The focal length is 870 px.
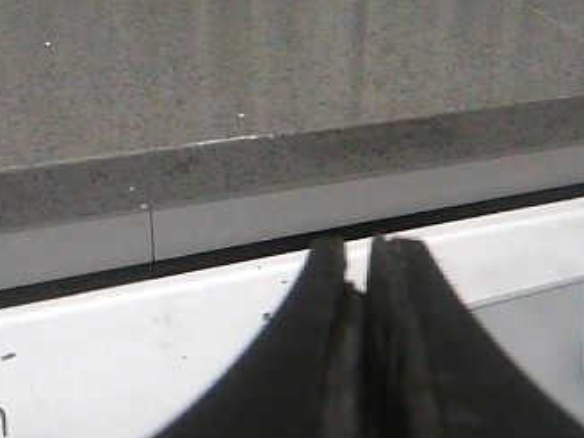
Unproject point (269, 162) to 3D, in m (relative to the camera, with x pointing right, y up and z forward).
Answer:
(-0.014, 0.036, 0.566)

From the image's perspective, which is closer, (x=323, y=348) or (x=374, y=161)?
(x=323, y=348)

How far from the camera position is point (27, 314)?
0.562 metres

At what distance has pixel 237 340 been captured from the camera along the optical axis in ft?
1.770

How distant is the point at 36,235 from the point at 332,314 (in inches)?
18.83

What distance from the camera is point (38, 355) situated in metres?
0.532

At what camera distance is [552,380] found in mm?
454

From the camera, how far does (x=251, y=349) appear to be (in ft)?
0.296

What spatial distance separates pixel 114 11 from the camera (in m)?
0.738

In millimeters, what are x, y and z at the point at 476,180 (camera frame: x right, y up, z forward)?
(136, 27, 638)

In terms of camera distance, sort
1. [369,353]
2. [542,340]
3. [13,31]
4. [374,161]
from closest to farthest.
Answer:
1. [369,353]
2. [542,340]
3. [374,161]
4. [13,31]

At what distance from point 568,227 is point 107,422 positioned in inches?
13.79

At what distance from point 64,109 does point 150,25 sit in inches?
6.26

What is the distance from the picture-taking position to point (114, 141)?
0.545 meters

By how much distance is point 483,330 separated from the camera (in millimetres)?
91

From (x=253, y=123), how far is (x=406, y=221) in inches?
5.70

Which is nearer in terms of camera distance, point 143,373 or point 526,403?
point 526,403

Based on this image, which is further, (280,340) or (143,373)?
(143,373)

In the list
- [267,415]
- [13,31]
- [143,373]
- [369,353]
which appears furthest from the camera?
[13,31]

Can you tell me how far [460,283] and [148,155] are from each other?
0.719ft

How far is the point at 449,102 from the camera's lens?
0.599 metres

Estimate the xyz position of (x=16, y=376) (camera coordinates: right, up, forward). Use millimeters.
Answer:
(-150, -85, 517)
